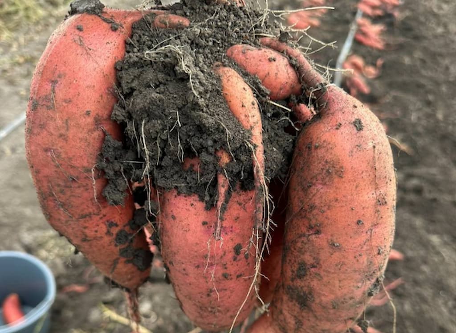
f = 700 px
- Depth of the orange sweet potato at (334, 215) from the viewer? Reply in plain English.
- The camera is 54 cm from the orange sweet potato at (334, 215).
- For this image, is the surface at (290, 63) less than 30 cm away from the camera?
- No
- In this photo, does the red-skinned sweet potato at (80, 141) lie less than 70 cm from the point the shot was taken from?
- Yes
